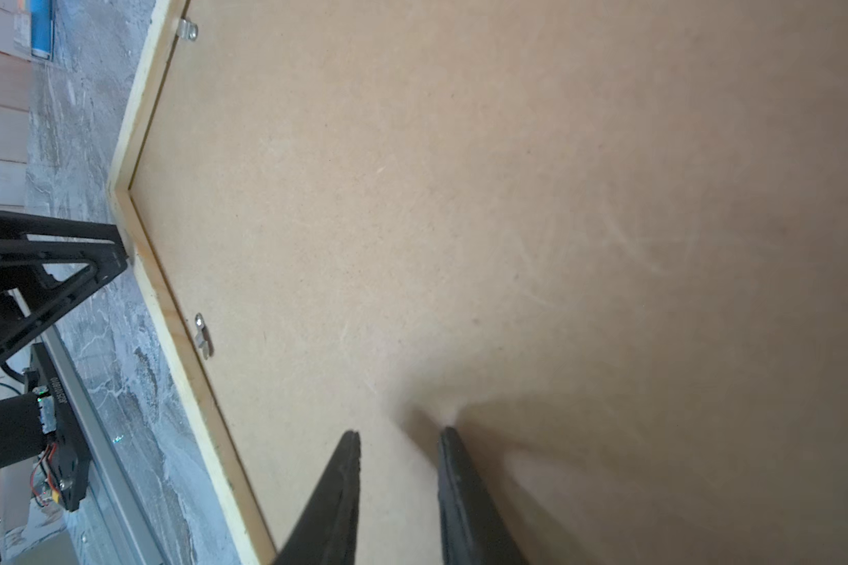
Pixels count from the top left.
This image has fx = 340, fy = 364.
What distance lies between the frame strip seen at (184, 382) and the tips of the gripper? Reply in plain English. The distance separating the frame strip seen at (184, 382) from the fingertips is 5.6 in.
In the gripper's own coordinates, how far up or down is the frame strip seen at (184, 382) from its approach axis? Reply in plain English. The TCP, moving up or down in gripper coordinates to center on the frame strip seen at (184, 382), needs to go 2.1 in down.
